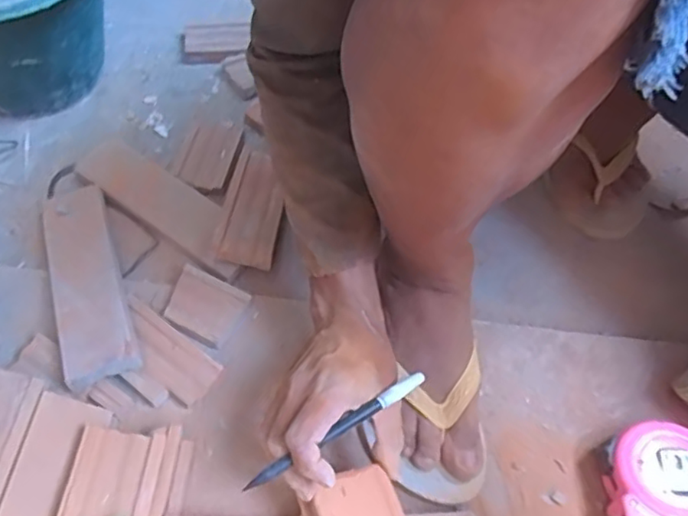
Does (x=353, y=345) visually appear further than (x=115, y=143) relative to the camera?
No

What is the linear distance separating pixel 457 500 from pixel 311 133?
31.1cm

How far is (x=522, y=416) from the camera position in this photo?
544 millimetres

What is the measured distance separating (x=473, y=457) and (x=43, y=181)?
535 millimetres

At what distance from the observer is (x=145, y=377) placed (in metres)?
0.508

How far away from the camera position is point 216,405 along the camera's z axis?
517mm

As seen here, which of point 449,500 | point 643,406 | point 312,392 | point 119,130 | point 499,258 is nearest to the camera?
point 312,392

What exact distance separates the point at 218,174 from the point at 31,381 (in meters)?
0.300

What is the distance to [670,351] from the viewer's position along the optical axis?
59.0 centimetres

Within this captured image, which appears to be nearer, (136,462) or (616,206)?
(136,462)

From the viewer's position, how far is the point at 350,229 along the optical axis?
0.456 m

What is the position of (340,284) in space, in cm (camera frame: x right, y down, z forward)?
(-0.5, 2.1, 46.4)

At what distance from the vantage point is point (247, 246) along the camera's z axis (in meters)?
0.576

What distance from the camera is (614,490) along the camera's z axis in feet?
1.602

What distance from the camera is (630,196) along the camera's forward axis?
676 mm

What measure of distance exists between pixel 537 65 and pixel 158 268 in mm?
472

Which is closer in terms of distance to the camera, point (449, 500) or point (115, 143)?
point (449, 500)

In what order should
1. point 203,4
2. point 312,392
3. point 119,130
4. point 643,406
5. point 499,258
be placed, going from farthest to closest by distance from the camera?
1. point 203,4
2. point 119,130
3. point 499,258
4. point 643,406
5. point 312,392

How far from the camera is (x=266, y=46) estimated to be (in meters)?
0.412

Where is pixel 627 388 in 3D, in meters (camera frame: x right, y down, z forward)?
(0.250, 0.117, 0.564)

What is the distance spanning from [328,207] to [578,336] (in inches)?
11.39

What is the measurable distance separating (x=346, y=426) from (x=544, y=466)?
20.1 cm

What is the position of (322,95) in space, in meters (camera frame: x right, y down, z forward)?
(-0.017, -0.112, 0.425)
